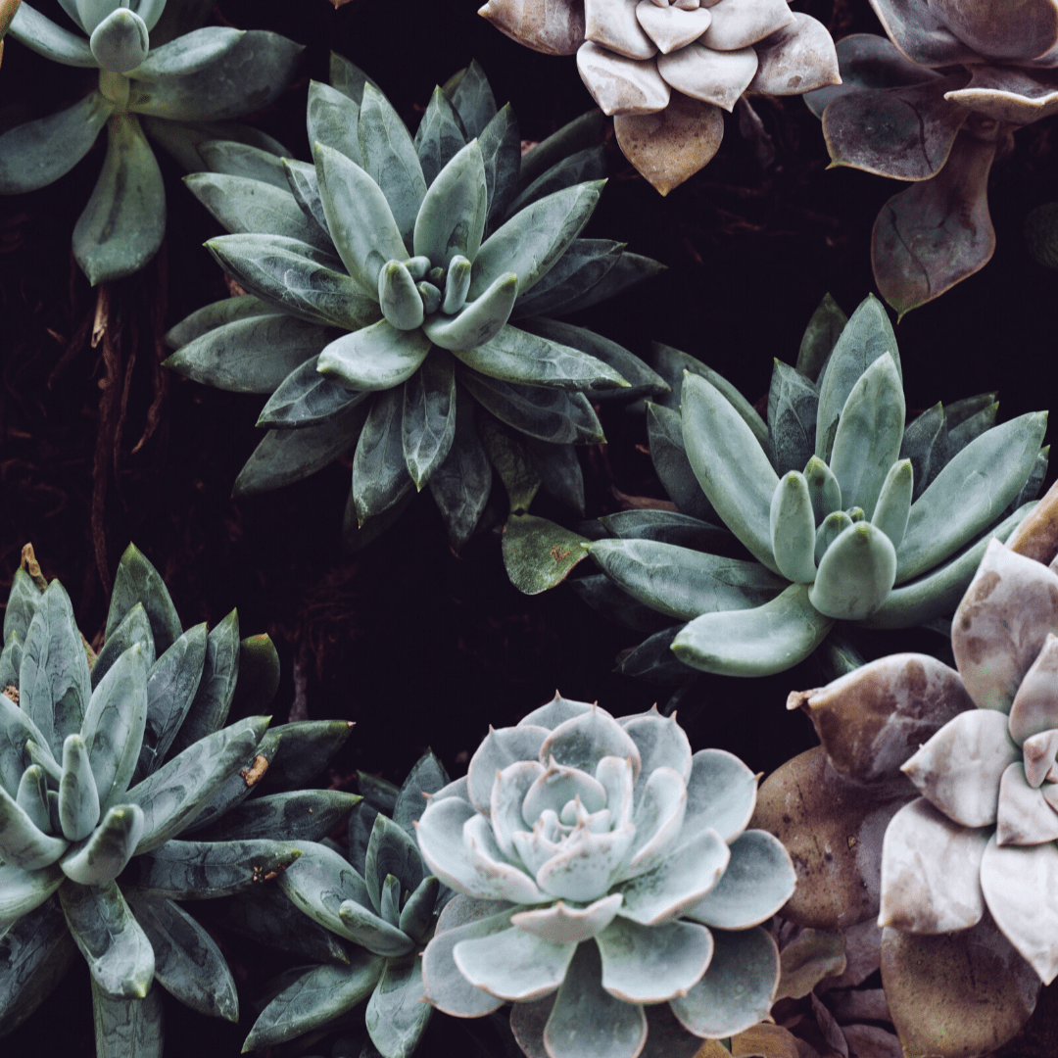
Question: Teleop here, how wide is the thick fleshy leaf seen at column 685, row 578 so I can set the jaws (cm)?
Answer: approx. 1.7 cm

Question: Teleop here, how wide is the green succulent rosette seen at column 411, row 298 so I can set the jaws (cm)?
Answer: approx. 12.6 cm

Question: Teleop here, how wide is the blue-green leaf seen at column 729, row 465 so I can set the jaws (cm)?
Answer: approx. 1.8 cm

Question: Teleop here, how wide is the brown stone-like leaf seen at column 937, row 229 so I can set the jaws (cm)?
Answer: approx. 3.1 cm

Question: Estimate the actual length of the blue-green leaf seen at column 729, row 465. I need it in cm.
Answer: approx. 5.4 cm

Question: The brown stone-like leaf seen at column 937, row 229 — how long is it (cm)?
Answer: approx. 5.1 cm

